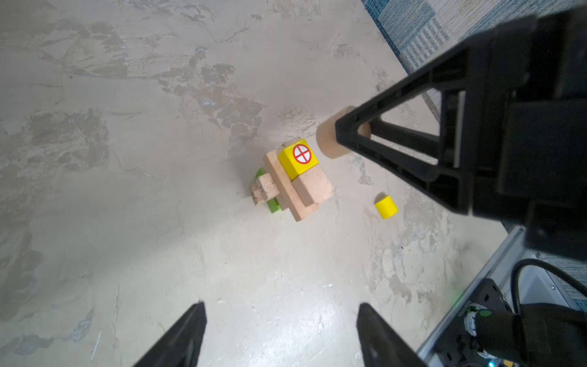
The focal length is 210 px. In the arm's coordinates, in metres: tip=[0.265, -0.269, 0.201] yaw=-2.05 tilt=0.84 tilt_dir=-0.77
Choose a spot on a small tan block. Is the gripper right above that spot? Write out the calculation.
Small tan block: at (315, 189)
Spot straight below the gripper: (234, 267)
Gap right in the picture ≈ 0.060 m
Gap up in the picture ≈ 0.073 m
Picture right, in the arm's axes = (cos(yaw), sin(yaw)) = (cos(-2.05), sin(-2.05)) = (-0.461, -0.887)
Picture up, in the arm's axes = (-sin(yaw), cos(yaw)) = (0.887, -0.461)
Move = gap right × picture right + gap up × picture up = 0.060 × (-0.461, -0.887) + 0.073 × (0.887, -0.461) = (0.037, -0.087) m
New position = tip + move = (0.265, -0.269) + (0.037, -0.087) = (0.302, -0.356) m
Distance to move = √(0.037² + (-0.087)²) = 0.095 m
Lined up (within 0.02 m)? 0.095 ≥ 0.02, so no
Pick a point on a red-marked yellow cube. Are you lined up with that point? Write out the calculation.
Red-marked yellow cube: at (298, 159)
Spot straight below the gripper: (234, 267)
Gap right in the picture ≈ 0.044 m
Gap up in the picture ≈ 0.100 m
Picture right, in the arm's axes = (cos(yaw), sin(yaw)) = (cos(-2.05), sin(-2.05)) = (-0.461, -0.887)
Picture up, in the arm's axes = (-sin(yaw), cos(yaw)) = (0.887, -0.461)
Move = gap right × picture right + gap up × picture up = 0.044 × (-0.461, -0.887) + 0.100 × (0.887, -0.461) = (0.068, -0.085) m
New position = tip + move = (0.265, -0.269) + (0.068, -0.085) = (0.333, -0.354) m
Distance to move = √(0.068² + (-0.085)²) = 0.109 m
Lined up (within 0.02 m)? 0.109 ≥ 0.02, so no
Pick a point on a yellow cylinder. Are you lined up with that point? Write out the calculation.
Yellow cylinder: at (386, 207)
Spot straight below the gripper: (234, 267)
Gap right in the picture ≈ 0.259 m
Gap up in the picture ≈ 0.087 m
Picture right, in the arm's axes = (cos(yaw), sin(yaw)) = (cos(-2.05), sin(-2.05)) = (-0.461, -0.887)
Picture up, in the arm's axes = (-sin(yaw), cos(yaw)) = (0.887, -0.461)
Move = gap right × picture right + gap up × picture up = 0.259 × (-0.461, -0.887) + 0.087 × (0.887, -0.461) = (-0.042, -0.270) m
New position = tip + move = (0.265, -0.269) + (-0.042, -0.270) = (0.223, -0.539) m
Distance to move = √((-0.042)² + (-0.270)²) = 0.273 m
Lined up (within 0.02 m)? 0.273 ≥ 0.02, so no
